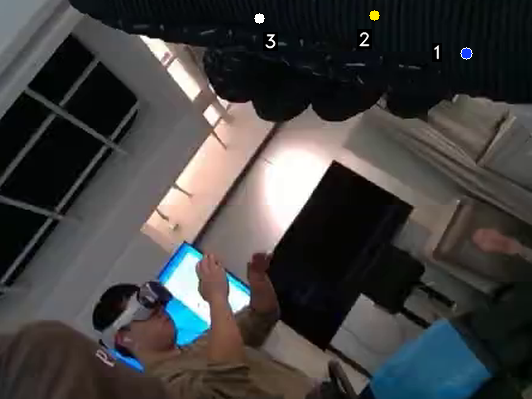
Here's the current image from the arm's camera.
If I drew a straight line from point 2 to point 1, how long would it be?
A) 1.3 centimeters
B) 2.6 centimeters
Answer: A
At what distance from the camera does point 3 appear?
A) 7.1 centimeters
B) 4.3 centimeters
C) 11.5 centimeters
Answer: A
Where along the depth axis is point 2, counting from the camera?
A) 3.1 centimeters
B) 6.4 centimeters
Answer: B
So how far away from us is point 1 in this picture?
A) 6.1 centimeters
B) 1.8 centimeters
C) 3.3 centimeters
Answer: A
